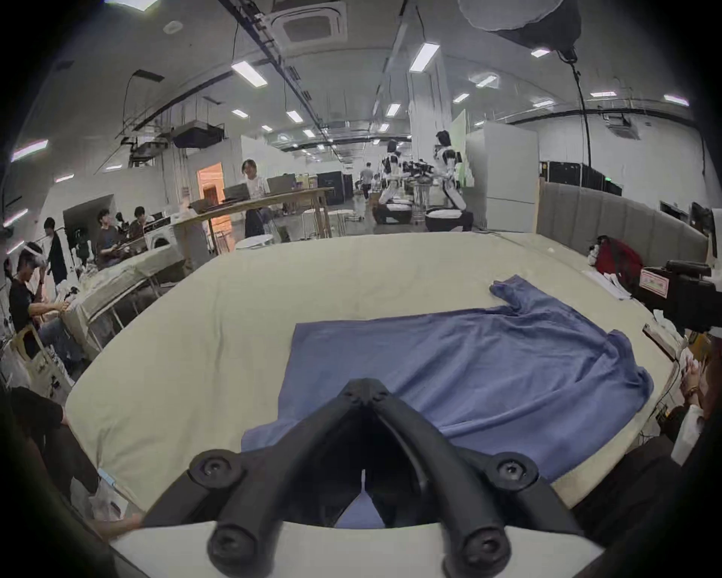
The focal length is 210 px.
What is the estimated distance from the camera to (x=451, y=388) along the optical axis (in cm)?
25.4

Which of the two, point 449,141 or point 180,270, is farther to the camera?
point 449,141

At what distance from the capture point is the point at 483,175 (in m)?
2.63

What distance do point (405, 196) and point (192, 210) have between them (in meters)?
3.55

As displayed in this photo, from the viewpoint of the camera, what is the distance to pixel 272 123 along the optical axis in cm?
617.4

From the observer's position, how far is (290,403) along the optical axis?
0.841 feet

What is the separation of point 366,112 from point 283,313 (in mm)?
9177

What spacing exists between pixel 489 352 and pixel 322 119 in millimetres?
9364

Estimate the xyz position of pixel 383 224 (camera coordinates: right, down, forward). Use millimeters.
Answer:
(384, -1157, 3695)

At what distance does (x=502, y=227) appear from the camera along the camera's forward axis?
110.93 inches

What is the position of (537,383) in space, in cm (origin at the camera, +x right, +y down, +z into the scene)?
(26.2, 13.9, 22.8)

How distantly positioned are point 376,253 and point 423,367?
1.865 feet

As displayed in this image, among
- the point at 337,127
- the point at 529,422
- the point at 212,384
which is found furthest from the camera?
the point at 337,127

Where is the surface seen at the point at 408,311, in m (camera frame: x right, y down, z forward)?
(0.100, 0.047, 0.444)

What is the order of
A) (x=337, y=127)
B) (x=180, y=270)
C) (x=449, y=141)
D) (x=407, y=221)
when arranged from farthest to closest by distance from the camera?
1. (x=337, y=127)
2. (x=407, y=221)
3. (x=449, y=141)
4. (x=180, y=270)

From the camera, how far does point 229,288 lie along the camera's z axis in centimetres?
62.4

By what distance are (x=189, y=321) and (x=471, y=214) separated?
3240mm

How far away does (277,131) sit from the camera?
647.3 centimetres

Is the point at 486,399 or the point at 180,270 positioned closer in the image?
the point at 486,399

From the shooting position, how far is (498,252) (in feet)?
2.48

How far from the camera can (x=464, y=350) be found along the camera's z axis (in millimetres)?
316

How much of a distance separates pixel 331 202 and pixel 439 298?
8067mm

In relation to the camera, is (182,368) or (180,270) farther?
(180,270)
